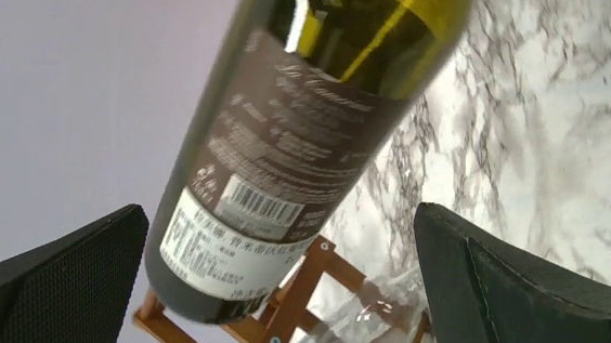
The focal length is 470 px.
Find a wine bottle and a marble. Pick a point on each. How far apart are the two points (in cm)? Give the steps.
Wine bottle: pixel (347, 28), depth ≈ 13.4 cm
Marble: pixel (576, 134), depth ≈ 31.1 cm
Offset across the image ≈ 17.2 cm
Depth offset = 31.1 - 13.4 = 17.7 cm
Distance = sqrt(offset across the image^2 + depth offset^2) = sqrt(17.2^2 + 17.7^2) = 24.7 cm
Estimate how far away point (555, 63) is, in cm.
32.6
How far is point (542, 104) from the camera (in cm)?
33.4
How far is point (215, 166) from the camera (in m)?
0.17
